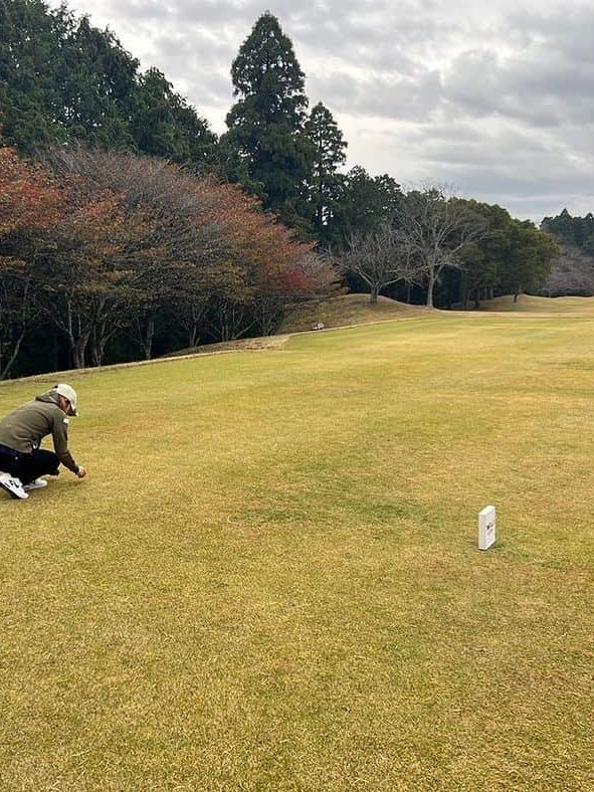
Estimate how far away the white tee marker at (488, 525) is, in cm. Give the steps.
Opposite edges: (486, 506), (486, 550)
True size parallel to the image plane ≈ 32.6 cm
Size in the image = 550 − 506 = 44 px
Focal length ≈ 650 px
Distance from the camera = focal length × true size / size in the image = 650 × 32.6 / 44 = 481.6 cm
